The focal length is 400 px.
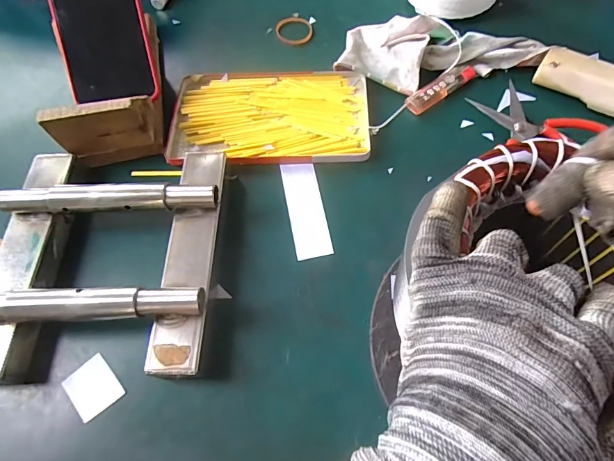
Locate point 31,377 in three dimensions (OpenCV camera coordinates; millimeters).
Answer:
(-209, 112, 324)

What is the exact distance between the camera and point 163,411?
0.30 meters

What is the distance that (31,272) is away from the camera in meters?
0.34

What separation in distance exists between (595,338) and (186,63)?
19.04 inches

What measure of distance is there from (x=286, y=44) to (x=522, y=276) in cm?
41.2

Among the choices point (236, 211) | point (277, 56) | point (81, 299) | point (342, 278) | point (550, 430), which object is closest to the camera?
point (550, 430)

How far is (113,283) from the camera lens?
349 millimetres

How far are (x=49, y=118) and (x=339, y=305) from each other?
293mm

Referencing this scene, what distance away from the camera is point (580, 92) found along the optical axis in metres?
0.38

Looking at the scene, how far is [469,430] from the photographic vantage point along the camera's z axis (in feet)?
0.44

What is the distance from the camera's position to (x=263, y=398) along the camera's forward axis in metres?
0.30

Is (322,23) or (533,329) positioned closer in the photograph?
(533,329)

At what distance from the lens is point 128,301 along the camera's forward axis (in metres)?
0.30

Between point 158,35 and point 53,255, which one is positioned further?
point 158,35

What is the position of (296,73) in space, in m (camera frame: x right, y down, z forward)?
(-0.010, -0.174, 0.445)

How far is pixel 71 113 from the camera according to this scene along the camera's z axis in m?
0.36

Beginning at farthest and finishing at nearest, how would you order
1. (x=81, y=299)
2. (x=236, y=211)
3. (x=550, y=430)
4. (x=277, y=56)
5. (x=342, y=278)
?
(x=277, y=56), (x=236, y=211), (x=342, y=278), (x=81, y=299), (x=550, y=430)

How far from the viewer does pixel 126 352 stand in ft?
1.08

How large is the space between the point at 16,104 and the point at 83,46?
0.383ft

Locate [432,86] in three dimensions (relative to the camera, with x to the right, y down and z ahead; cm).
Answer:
(13.4, -15.2, 41.2)

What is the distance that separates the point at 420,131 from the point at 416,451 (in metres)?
0.33

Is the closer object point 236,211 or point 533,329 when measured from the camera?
point 533,329

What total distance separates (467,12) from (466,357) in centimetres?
44.9
